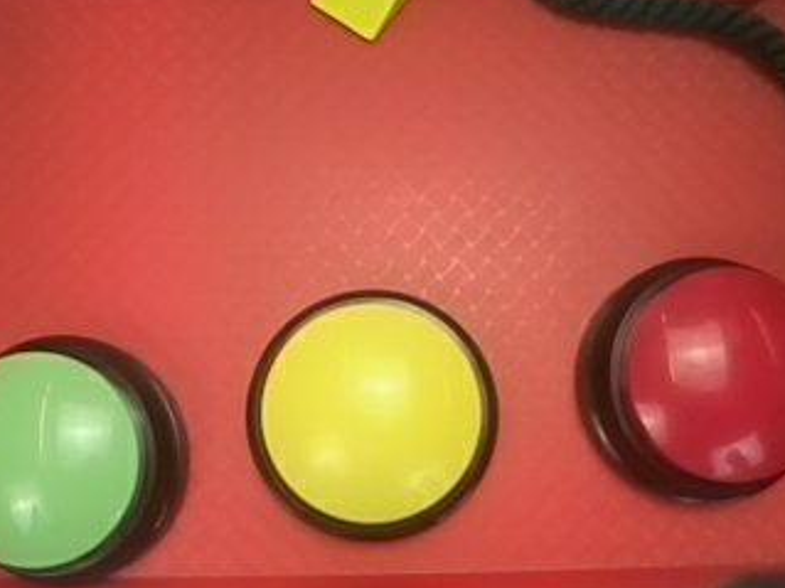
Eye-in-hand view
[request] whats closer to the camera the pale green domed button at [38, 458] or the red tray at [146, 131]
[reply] The pale green domed button is nearer.
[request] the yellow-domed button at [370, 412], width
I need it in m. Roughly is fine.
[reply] Just about 0.08 metres.
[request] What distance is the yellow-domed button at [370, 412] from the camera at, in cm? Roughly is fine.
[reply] Maybe 26 centimetres.
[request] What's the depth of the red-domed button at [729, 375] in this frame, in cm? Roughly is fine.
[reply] Depth: 26 centimetres.
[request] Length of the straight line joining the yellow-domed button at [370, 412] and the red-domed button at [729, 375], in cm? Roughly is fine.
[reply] About 12 centimetres, straight-line.
